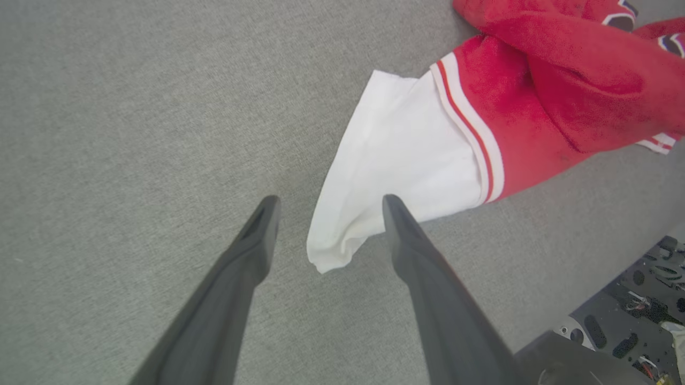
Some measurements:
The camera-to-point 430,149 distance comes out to 170 millimetres.
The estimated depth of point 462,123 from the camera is 169 millimetres.
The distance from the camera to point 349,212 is 170 millimetres.
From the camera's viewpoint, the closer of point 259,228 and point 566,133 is point 259,228.
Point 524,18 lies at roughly 151 millimetres from the camera.
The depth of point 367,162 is 175 millimetres.
